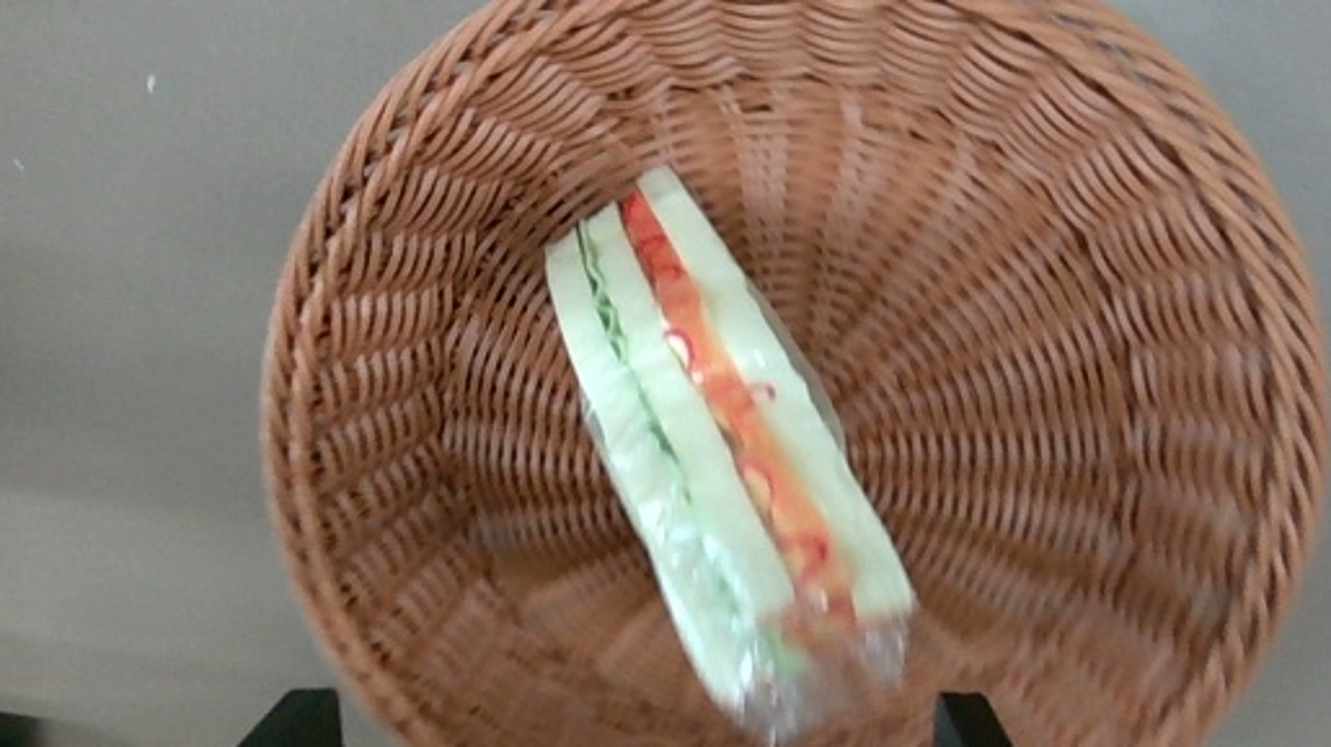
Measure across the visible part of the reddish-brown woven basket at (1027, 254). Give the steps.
Actual size ≈ 28.9 cm
Opposite edges: (316, 626), (1270, 187)
Size in pixels = √((1270 − 316)² + (626 − 187)²) = 1050 px
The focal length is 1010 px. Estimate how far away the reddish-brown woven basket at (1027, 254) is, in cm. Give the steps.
Depth = focal length × actual size ÷ size in pixels = 1010 × 28.9 ÷ 1050 = 27.8 cm
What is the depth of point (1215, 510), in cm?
28.5
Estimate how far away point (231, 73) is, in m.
0.31
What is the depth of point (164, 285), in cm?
33.2
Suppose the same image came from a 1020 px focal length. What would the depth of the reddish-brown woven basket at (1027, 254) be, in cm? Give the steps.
Depth = focal length × actual size ÷ size in pixels = 1020 × 28.9 ÷ 1050 = 28.1 cm
